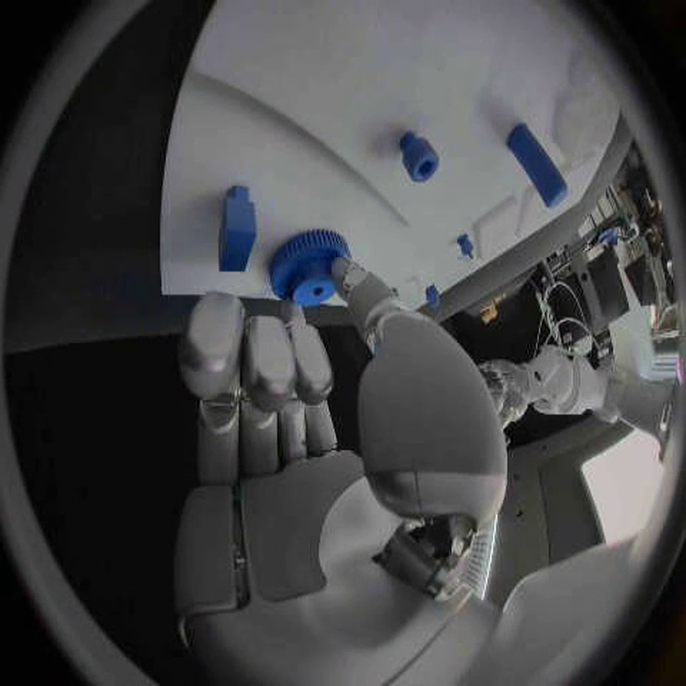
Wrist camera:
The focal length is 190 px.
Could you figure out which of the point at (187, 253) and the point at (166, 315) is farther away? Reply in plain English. The point at (166, 315) is the more distant one.
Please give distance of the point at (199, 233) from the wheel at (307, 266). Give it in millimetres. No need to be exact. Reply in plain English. 70mm
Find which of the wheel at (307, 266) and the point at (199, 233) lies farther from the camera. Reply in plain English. The wheel at (307, 266) is farther.
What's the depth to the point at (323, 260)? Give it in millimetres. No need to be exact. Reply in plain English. Roughly 127mm.
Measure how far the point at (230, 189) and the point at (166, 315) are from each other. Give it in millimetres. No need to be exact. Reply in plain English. Looks like 122mm.
